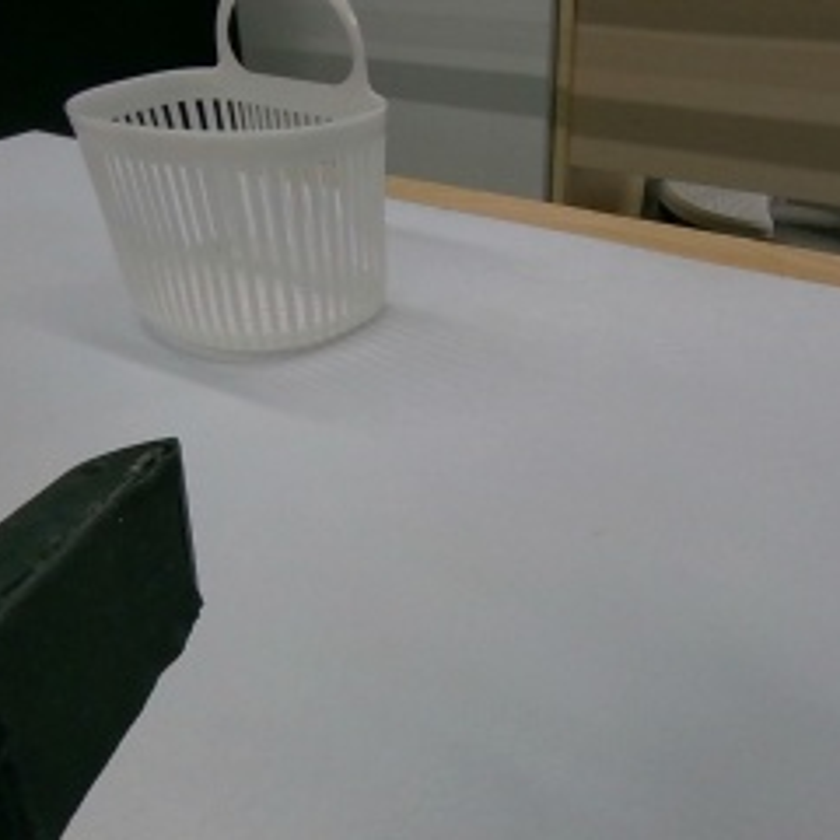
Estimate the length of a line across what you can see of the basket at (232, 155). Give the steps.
True size: about 12.1 cm
Edge pixels: (110, 226), (382, 134)
Size in the image = sqrt((382 - 110)^2 + (226 - 134)^2) = 287 px
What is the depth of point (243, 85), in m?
0.359
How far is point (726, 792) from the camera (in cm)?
16.8
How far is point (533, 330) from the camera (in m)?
0.347
